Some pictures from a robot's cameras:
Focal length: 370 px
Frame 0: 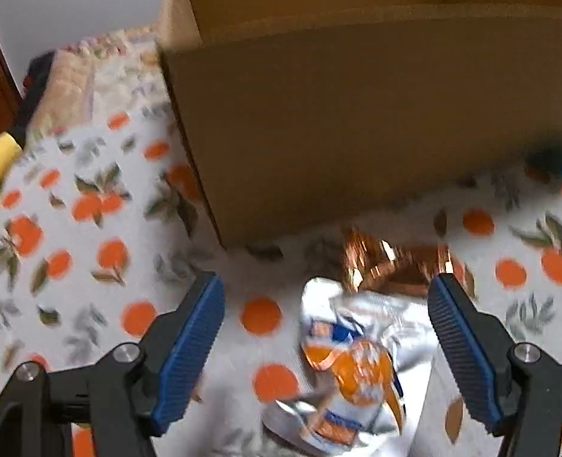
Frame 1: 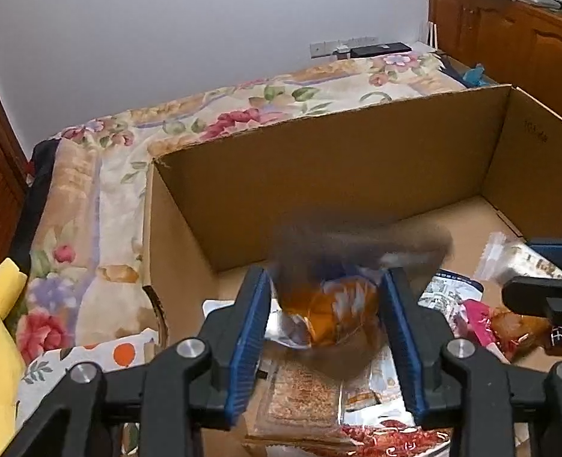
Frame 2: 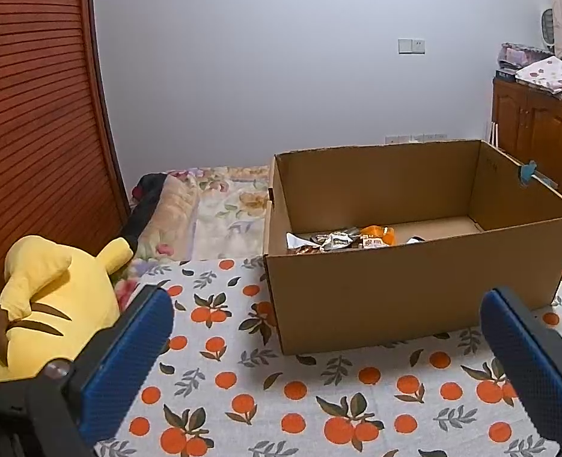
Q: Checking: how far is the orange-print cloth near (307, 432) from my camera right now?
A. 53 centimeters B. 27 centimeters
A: B.
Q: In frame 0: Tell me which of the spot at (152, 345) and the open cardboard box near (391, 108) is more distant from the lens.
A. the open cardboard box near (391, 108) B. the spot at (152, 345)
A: A.
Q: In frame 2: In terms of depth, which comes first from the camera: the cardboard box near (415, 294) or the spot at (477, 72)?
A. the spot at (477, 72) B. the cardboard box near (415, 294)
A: B.
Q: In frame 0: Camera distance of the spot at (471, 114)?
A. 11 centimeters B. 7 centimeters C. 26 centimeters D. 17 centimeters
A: D.
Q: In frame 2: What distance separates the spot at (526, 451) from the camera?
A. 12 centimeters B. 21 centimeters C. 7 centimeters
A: B.
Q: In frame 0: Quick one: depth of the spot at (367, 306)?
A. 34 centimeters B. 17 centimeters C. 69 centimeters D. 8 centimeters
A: B.
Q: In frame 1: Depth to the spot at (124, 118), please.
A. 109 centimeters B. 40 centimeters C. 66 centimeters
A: A.
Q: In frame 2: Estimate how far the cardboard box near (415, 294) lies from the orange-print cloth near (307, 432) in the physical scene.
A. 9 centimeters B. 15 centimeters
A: B.
